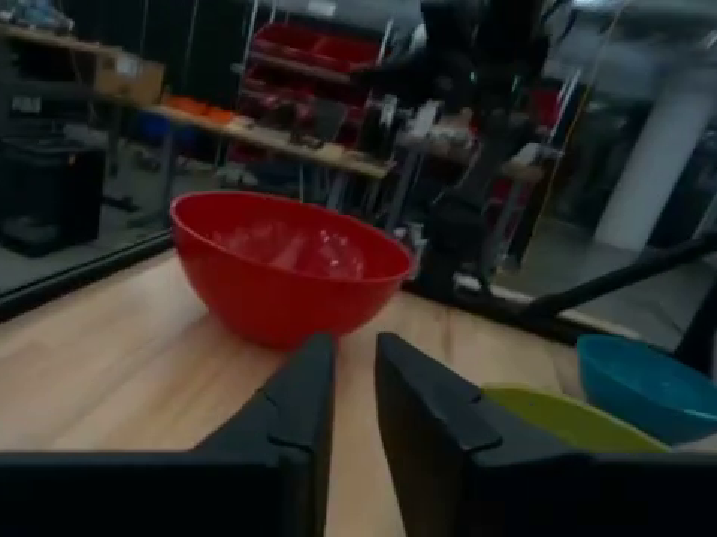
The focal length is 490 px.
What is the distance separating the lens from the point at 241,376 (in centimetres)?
42.6

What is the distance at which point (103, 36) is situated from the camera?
13.820 ft

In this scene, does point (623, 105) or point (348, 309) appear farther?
point (623, 105)

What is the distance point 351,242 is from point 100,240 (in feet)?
8.440

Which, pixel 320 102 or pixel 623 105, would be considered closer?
pixel 320 102

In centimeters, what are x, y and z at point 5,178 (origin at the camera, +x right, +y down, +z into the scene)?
(-178.4, -45.8, 228.5)

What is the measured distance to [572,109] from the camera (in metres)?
4.322

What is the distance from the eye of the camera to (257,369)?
0.445 meters

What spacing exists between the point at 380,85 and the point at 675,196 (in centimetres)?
524.7

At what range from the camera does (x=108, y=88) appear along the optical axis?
2.871m

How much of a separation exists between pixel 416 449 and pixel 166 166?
3531 mm

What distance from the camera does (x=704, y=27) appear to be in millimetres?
4424

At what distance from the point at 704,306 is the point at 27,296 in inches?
32.13

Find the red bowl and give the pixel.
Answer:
(283, 267)

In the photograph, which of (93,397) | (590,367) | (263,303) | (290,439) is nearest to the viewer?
(290,439)

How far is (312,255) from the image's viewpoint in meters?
0.576

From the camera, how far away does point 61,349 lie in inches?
15.15

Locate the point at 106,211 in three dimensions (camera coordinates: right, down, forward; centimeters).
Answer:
(-170.3, -38.9, 313.1)
